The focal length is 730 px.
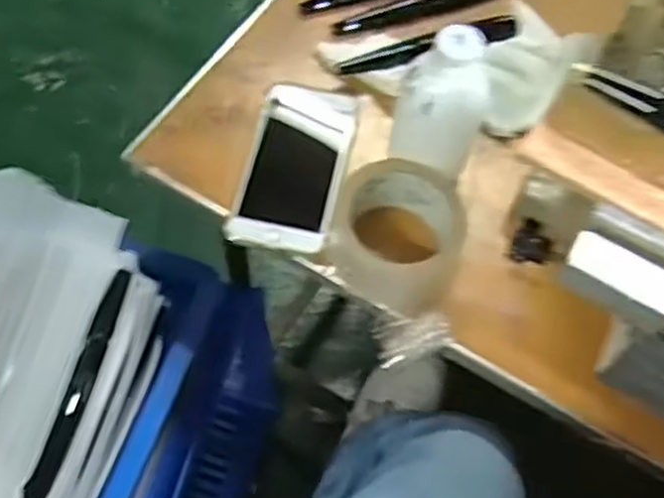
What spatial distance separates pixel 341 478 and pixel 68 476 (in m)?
0.220

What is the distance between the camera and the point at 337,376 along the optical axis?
1.196 m

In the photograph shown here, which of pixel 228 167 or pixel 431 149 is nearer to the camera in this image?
pixel 431 149

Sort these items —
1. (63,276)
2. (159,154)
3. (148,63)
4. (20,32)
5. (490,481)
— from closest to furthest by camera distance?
1. (63,276)
2. (490,481)
3. (159,154)
4. (148,63)
5. (20,32)

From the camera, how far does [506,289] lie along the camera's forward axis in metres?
0.540

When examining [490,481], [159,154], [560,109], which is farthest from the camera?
[159,154]

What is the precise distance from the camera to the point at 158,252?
624 mm

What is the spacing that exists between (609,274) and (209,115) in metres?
0.403

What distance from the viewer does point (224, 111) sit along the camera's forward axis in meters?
0.625

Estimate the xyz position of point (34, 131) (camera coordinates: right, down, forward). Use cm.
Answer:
(-59.3, -23.4, 142.8)

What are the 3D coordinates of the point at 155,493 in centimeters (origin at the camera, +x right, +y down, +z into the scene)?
(-16.5, 22.8, 67.6)

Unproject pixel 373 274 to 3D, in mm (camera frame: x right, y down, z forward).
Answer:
(31, 19, 538)

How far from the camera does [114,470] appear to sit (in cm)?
56.8

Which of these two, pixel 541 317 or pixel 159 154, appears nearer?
pixel 541 317

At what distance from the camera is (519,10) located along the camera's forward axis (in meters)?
0.675

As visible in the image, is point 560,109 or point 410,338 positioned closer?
point 560,109

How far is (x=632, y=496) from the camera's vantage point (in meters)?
0.945

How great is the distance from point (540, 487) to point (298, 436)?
39.8cm

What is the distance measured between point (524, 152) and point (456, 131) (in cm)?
18.1

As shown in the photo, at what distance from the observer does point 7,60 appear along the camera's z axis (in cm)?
154.4

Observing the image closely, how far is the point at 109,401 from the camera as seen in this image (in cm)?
55.3

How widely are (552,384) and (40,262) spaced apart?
0.361 m

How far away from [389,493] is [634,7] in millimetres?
449
